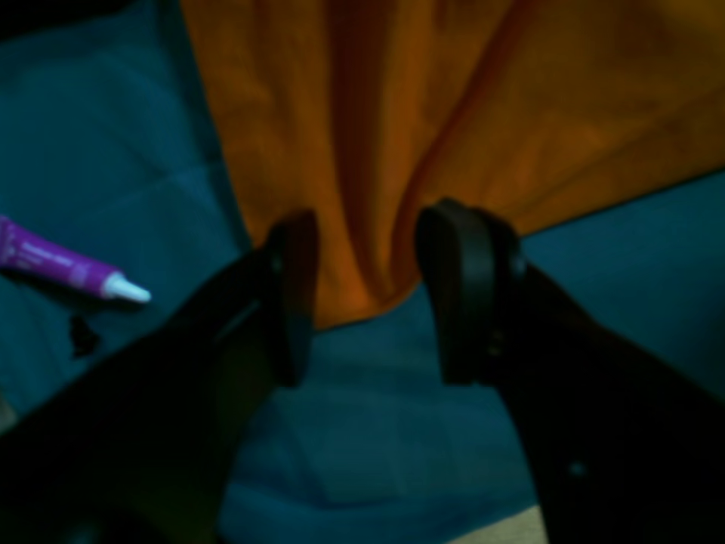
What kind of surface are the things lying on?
A dark teal cloth-like covering
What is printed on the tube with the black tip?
The tube's tip is white, not black, and any print on it is too blurry to read.
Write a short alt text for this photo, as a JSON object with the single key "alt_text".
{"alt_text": "Dark gripper fingers over bunched orange fabric, with a purple tube to the left"}
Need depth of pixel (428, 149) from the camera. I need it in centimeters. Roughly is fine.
The distance between the camera and pixel (428, 149) comes out to 16 centimetres.
